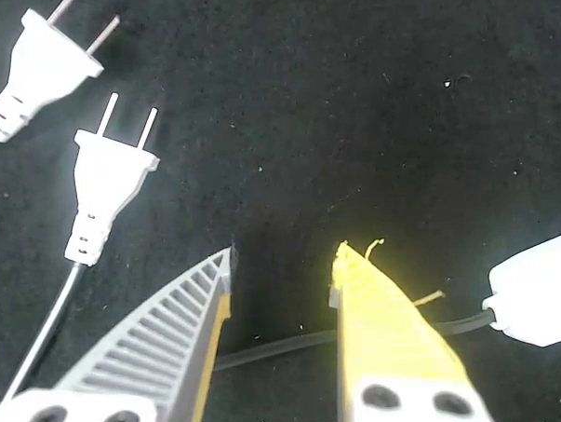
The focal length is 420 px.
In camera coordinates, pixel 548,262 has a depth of 15.2 centimetres.
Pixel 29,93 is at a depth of 12.9 centimetres.
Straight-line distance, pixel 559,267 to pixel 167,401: 14.2 centimetres.
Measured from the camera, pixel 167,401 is 7.5 centimetres away.
